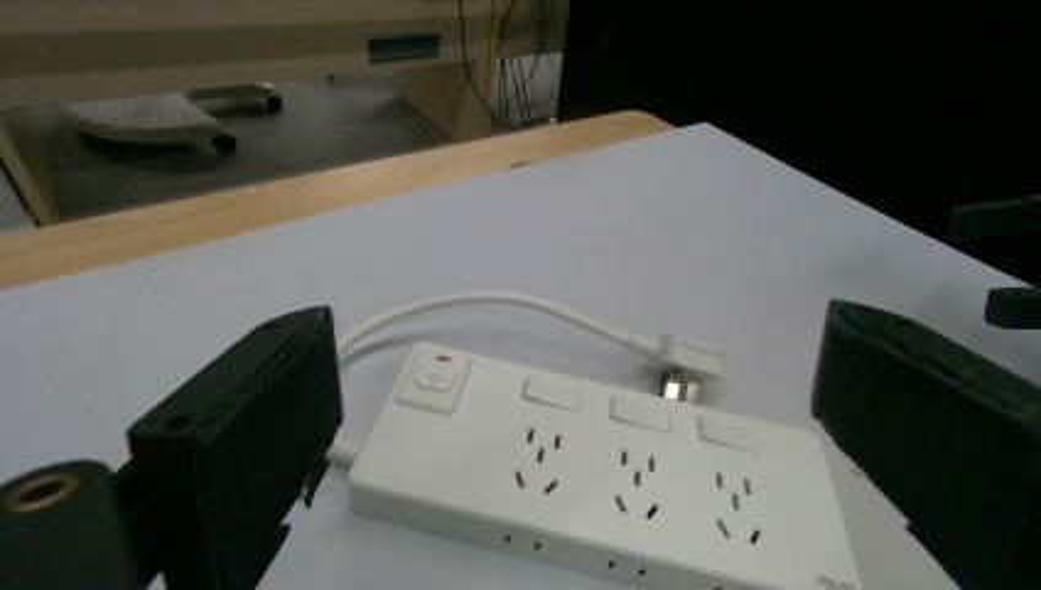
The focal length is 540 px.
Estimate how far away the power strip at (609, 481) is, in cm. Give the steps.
True size ≈ 21.1 cm
Opposite edges: (374, 426), (844, 537)
Size in pixels = √((844 - 374)² + (537 - 426)²) = 483 px
Distance from the camera = focal length · true size / size in pixels = 540 · 21.1 / 483 = 23.6 cm
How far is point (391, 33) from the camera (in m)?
1.378
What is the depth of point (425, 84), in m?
1.886
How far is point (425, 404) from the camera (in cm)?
24.9
